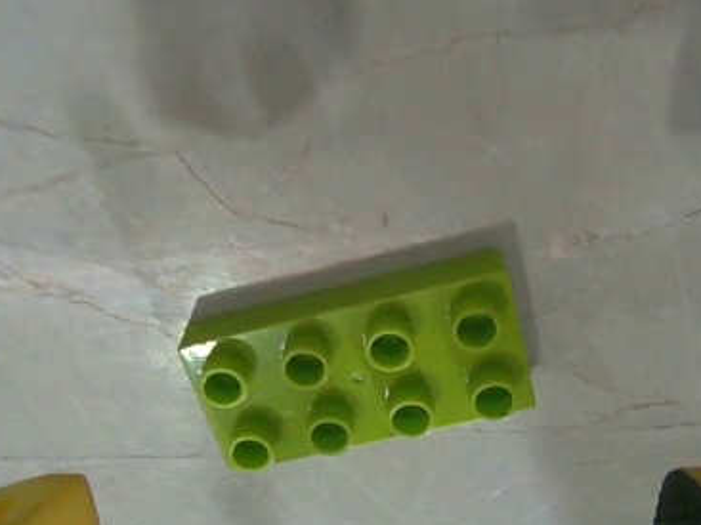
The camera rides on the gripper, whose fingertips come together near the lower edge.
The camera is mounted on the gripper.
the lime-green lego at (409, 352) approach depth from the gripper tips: 1.8in
